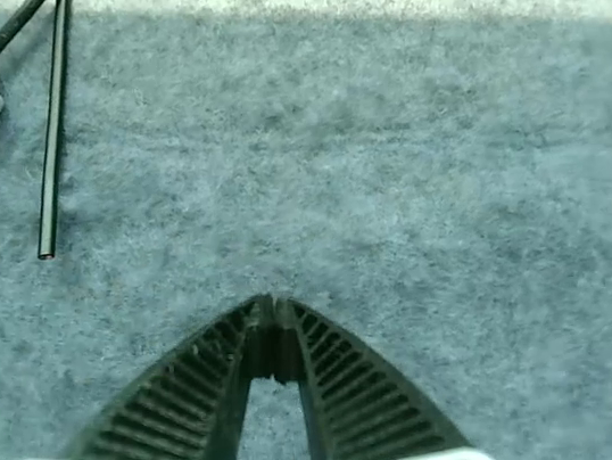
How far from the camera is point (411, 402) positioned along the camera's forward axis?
0.306ft

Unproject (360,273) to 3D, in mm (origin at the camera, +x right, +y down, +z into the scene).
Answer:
(19, 16, 184)

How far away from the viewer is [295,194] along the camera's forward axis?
191mm

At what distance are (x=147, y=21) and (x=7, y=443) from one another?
0.546ft

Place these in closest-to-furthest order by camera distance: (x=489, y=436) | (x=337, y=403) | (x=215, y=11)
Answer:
1. (x=337, y=403)
2. (x=489, y=436)
3. (x=215, y=11)

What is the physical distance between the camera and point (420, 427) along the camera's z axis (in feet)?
0.289

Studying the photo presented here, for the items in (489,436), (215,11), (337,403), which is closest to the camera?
(337,403)

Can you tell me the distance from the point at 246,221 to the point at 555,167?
116 mm

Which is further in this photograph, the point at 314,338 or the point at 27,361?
the point at 27,361

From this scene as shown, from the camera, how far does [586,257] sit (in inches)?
7.13

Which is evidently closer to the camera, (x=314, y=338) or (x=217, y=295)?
(x=314, y=338)

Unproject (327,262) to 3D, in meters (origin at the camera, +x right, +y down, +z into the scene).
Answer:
(0.008, 0.012, 0.185)

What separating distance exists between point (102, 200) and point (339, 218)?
0.294 feet

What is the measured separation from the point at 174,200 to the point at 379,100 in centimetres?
8.7

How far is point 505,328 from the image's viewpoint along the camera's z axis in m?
0.179

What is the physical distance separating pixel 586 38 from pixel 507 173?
0.065m

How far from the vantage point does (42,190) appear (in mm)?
190

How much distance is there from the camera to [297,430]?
0.176 meters

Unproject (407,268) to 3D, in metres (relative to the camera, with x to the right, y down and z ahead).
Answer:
(0.036, 0.014, 0.183)

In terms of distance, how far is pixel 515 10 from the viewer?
201mm

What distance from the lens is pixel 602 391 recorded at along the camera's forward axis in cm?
17.4

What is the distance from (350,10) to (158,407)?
0.171 meters

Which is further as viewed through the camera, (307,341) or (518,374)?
(518,374)
